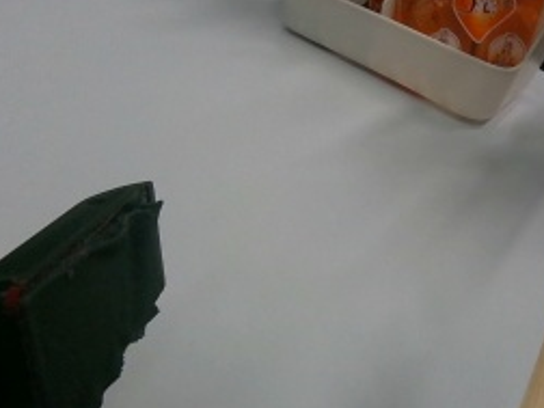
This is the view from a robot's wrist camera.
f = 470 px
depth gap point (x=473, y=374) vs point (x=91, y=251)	11.5 cm
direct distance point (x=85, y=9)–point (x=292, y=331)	33.0 cm
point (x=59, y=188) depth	23.7 cm
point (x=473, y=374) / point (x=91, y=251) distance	17.2 cm
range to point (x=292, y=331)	19.3 cm
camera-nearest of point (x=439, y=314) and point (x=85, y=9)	Point (x=439, y=314)
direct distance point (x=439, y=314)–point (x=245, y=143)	15.0 cm
